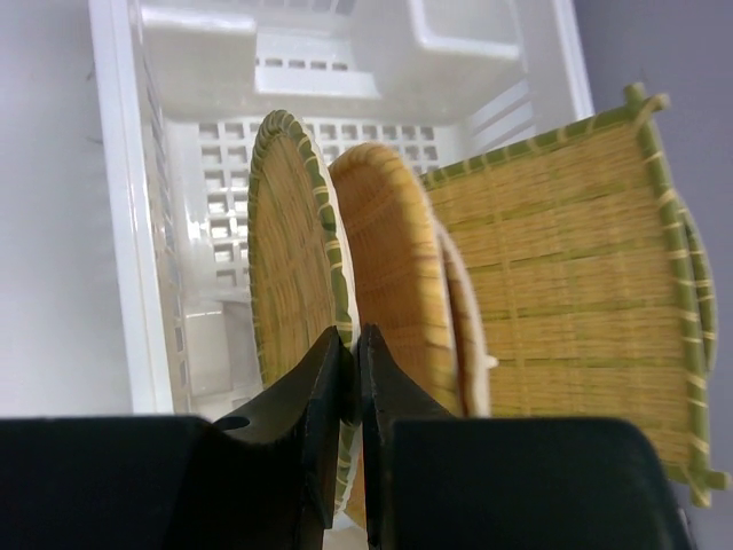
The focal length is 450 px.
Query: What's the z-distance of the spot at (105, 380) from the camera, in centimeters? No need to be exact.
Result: around 32 centimeters
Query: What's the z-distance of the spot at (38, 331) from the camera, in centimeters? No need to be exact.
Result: around 31 centimeters
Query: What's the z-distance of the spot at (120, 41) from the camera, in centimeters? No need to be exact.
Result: around 22 centimeters
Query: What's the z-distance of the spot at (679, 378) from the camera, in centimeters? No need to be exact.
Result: around 24 centimeters
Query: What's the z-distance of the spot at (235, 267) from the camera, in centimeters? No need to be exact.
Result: around 35 centimeters
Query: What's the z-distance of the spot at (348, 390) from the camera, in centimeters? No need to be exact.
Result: around 11 centimeters
